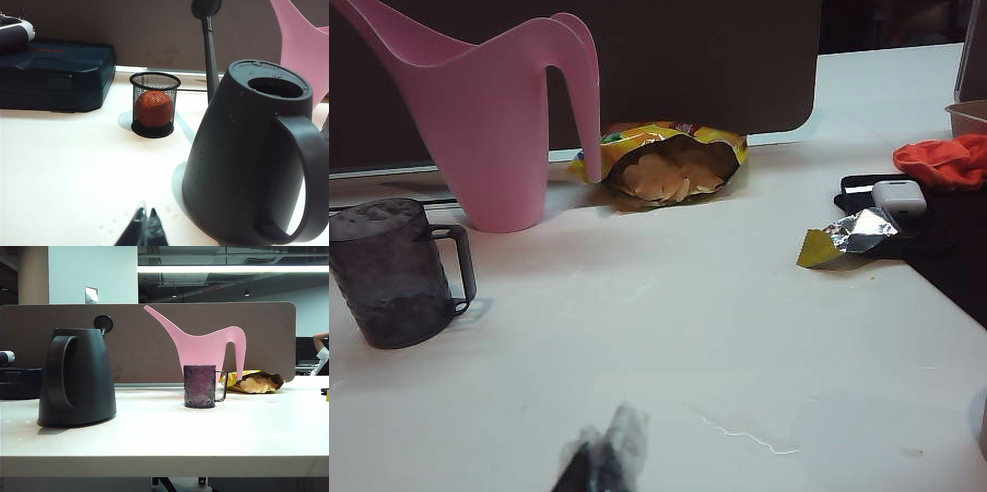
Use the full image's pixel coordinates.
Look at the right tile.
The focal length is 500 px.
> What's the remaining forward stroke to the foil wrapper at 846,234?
The foil wrapper at 846,234 is 32.6 cm ahead.
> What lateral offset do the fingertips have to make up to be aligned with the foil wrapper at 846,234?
I'd say 18.0 cm right.
